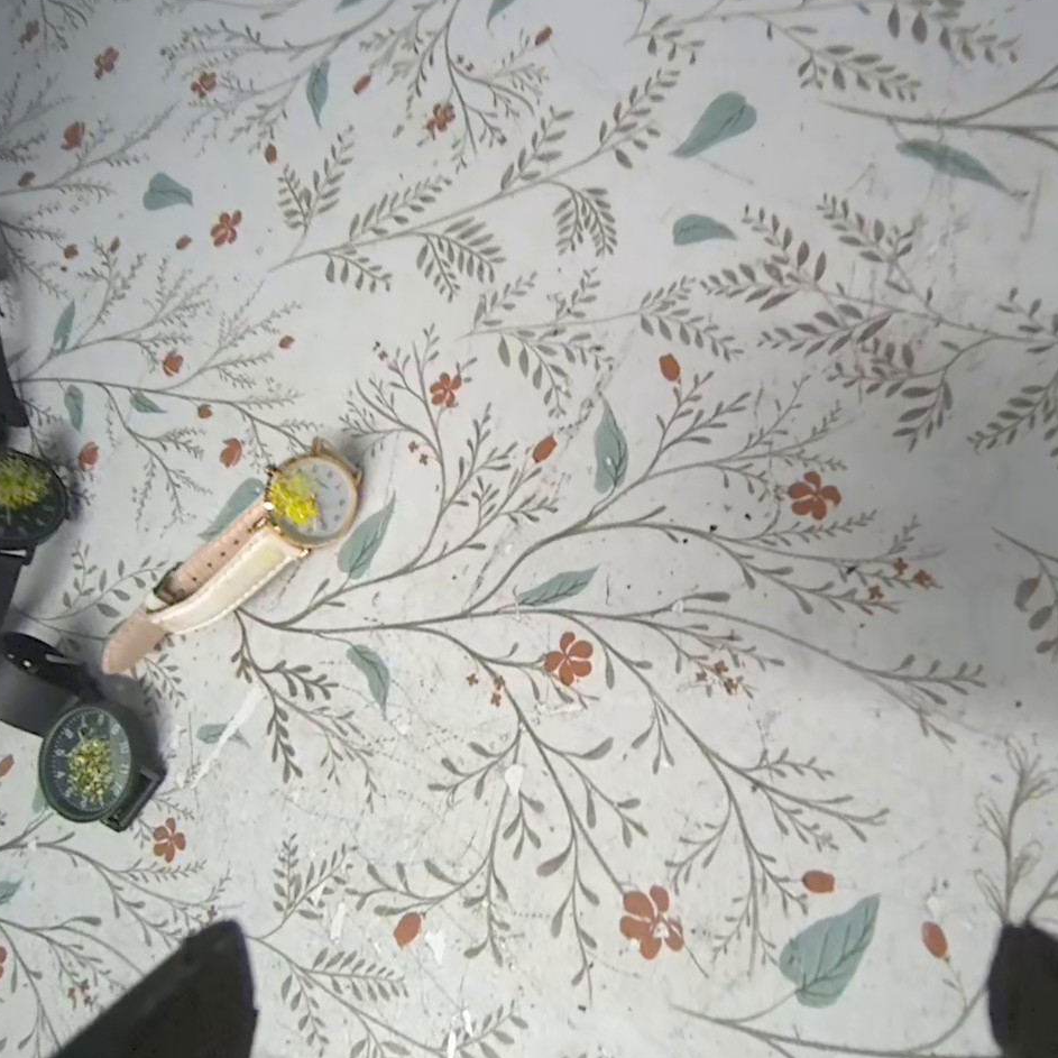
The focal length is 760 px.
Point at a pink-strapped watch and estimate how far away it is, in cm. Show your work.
Location: (303, 514)
Edge pixels: (115, 631), (355, 470)
Apparent span = √((355 − 115)² + (631 − 470)²) = 289 px
Physical span ≈ 10.7 cm
Depth = focal length × physical span ÷ apparent span = 760 × 10.7 ÷ 289 = 28.1 cm
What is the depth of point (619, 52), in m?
0.292
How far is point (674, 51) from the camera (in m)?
0.285
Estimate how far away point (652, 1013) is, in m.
0.214
